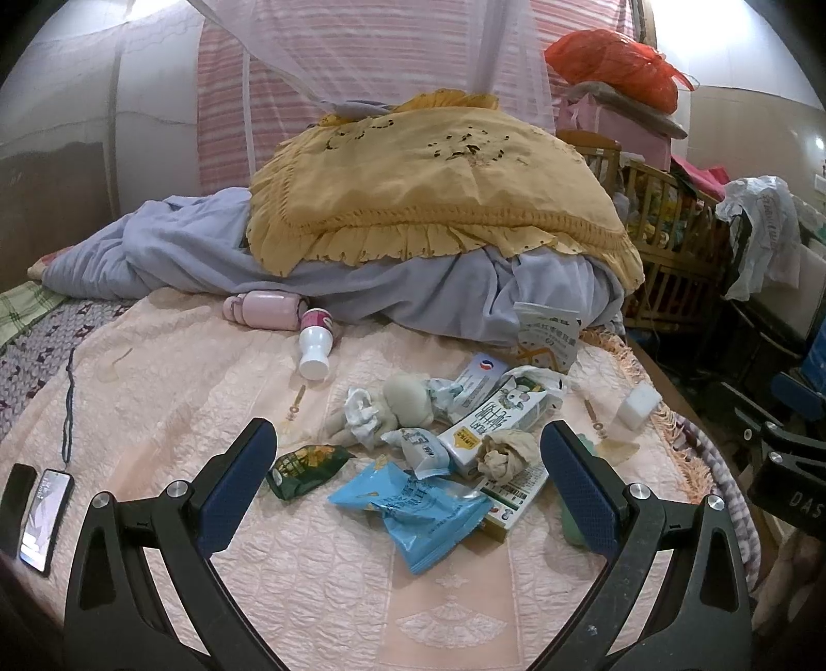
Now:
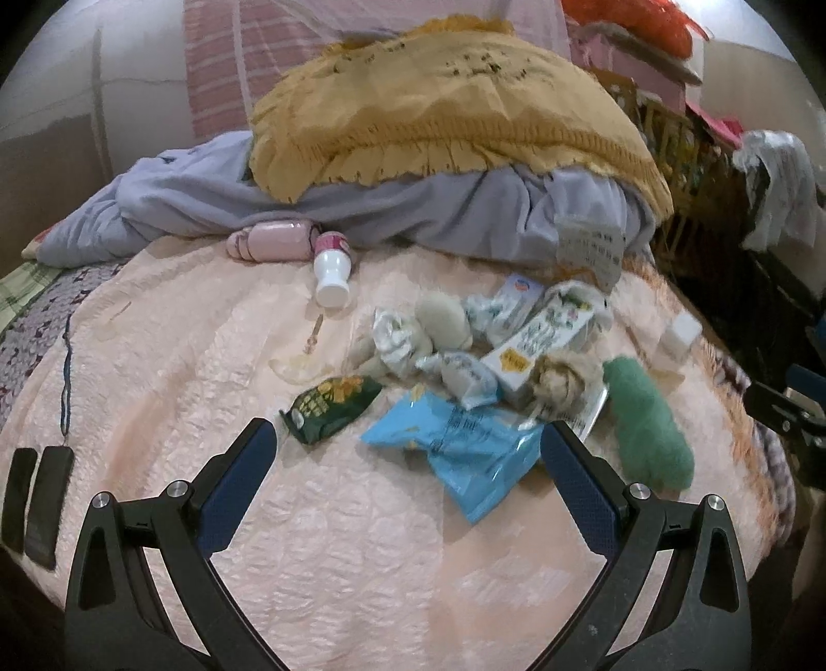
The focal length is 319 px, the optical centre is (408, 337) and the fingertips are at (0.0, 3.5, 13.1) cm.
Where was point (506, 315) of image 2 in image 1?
[467, 394]
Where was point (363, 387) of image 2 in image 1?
[334, 456]
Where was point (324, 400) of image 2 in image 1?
[300, 463]
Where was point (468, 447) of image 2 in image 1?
[415, 512]
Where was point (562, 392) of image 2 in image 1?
[501, 470]
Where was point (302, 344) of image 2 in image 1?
[285, 411]
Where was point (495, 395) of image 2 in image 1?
[447, 468]
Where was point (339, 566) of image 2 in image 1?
[305, 600]
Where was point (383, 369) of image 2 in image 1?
[352, 440]
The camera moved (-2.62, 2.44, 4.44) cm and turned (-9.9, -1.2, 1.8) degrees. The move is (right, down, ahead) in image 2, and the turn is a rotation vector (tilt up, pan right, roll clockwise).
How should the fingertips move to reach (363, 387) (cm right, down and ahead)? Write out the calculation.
Match in image 1: (334, 456)
Lens distortion: too large to triangulate
Depth by eye ≈ 26.7 cm
Right of the camera = (x - centre x) · depth / focal length = (363 - 408) · 26.7 / 319 = -3.8 cm
Down from the camera = (y - centre y) · depth / focal length = (387 - 337) · 26.7 / 319 = 4.2 cm
From the fingertips = (right, down, depth) - fingertips = (-3.8, 4.2, 26.7) - (0.0, 3.5, 13.1) = (-3.8, 0.7, 13.6) cm
Would closing now pinch that exact spot? no
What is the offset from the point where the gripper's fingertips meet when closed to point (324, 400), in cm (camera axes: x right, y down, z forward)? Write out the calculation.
Match in image 1: (300, 463)
Lens distortion: too large to triangulate
Depth by eye ≈ 26.0 cm
Right of the camera ≈ -7.1 cm
Down from the camera ≈ 5.3 cm
From the fingertips = (right, down, depth) - fingertips = (-7.1, 5.3, 26.0) - (0.0, 3.5, 13.1) = (-7.1, 1.8, 12.9) cm
Would closing now pinch that exact spot? no
